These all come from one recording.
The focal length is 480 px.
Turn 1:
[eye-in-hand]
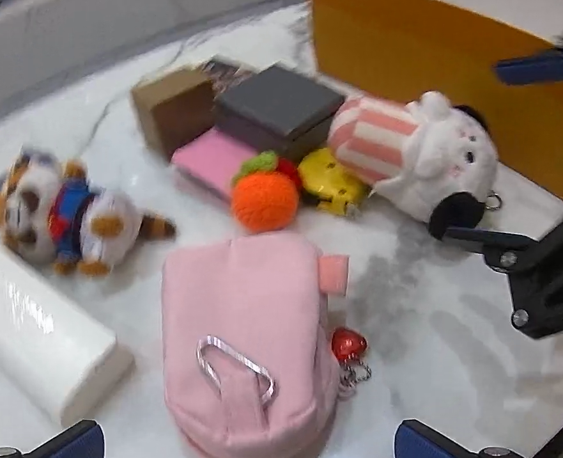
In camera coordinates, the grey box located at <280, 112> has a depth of 0.347 m.
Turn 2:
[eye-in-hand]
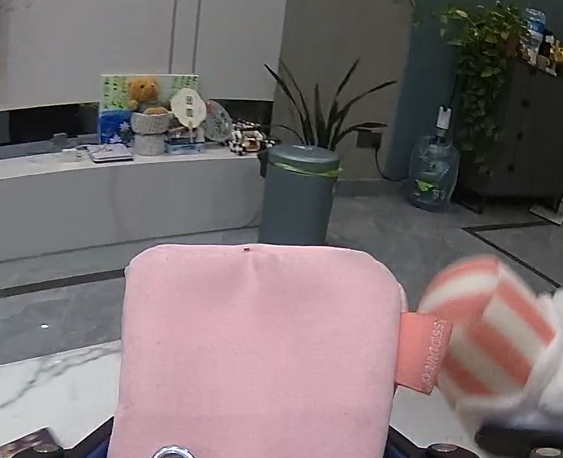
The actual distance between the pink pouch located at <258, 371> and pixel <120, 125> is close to 1.826 m.
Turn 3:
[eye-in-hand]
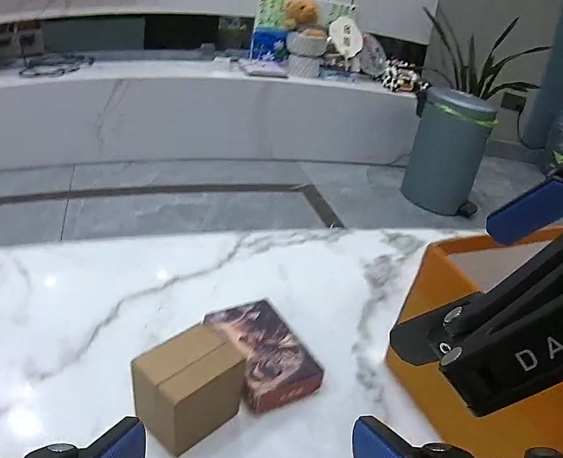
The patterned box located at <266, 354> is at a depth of 0.336 m.
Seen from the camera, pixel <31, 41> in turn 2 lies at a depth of 1.469 m.
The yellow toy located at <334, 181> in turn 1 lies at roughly 0.336 m from the camera.
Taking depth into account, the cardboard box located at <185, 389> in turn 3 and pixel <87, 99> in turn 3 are 1.394 m apart.
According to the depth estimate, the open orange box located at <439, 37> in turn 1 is 0.346 m from the camera.
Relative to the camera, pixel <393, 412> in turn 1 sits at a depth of 0.247 m.
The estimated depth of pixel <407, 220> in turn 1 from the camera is 0.342 m.
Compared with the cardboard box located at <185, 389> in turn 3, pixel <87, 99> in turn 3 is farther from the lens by 1.165 m.
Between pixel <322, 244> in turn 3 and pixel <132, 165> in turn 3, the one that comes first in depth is pixel <322, 244> in turn 3.
